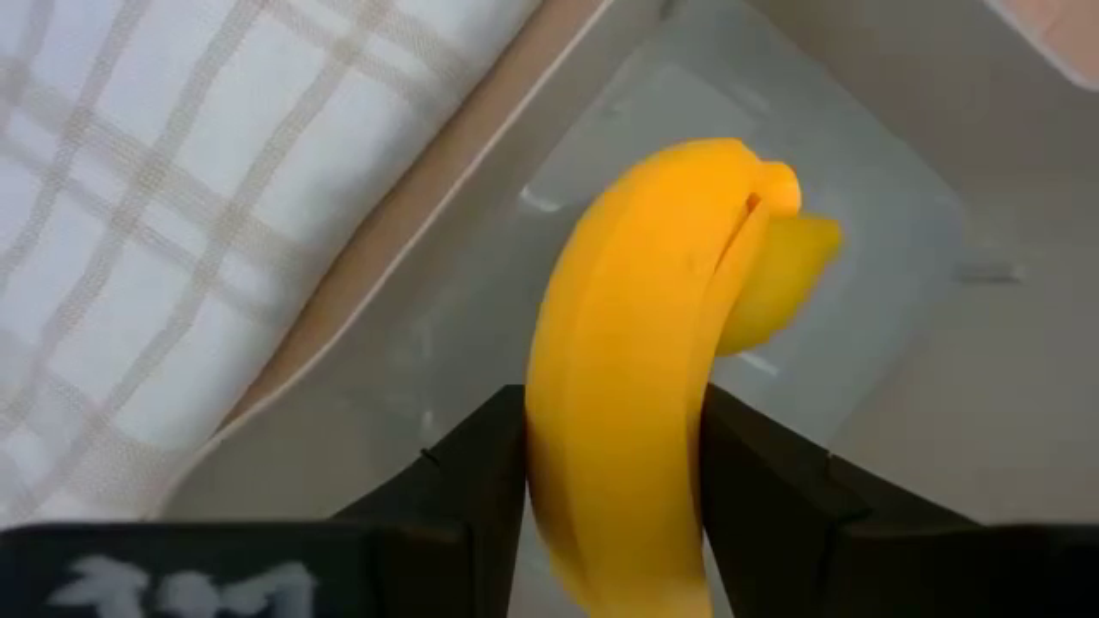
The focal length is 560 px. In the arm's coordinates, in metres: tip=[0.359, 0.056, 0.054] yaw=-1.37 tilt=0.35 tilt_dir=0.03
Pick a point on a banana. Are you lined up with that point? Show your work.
Banana: pixel (644, 351)
Spot straight below the gripper: (605, 404)
Offset right in the image ~ 0.002 m
Offset up in the image ~ 0.013 m
Image right, in the arm's axes = (cos(yaw), sin(yaw)) = (cos(-1.37), sin(-1.37)) = (0.199, -0.980)
Image up, in the arm's axes = (-sin(yaw), cos(yaw)) = (0.980, 0.199)
Move = offset right * image right + offset up * image up = 0.002 * (0.199, -0.980) + 0.013 * (0.980, 0.199) = (0.013, 0.001) m
Target = tip + move = (0.359, 0.056) + (0.013, 0.001) = (0.372, 0.057) m
Length of the move = sqrt(0.013**2 + 0.001**2) = 0.013 m
Lined up (within 0.02 m)? 0.013 < 0.02, so yes
